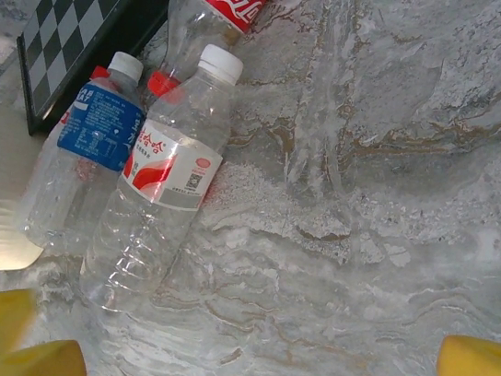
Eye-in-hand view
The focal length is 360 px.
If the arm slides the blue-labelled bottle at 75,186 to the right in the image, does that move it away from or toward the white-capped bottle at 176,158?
toward
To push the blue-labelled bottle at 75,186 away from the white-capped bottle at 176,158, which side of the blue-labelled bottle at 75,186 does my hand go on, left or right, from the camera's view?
right
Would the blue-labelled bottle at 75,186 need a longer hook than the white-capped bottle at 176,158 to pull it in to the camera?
yes
